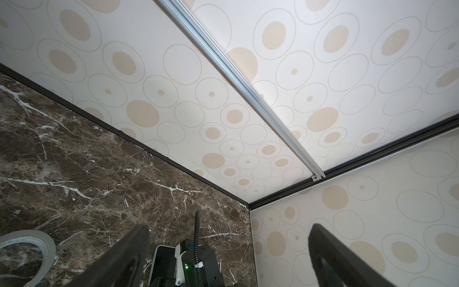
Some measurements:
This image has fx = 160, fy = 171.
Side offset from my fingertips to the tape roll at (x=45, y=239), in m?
left: 0.340 m

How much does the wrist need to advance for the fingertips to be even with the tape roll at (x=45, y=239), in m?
around 0.129 m

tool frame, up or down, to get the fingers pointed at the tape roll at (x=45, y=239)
down

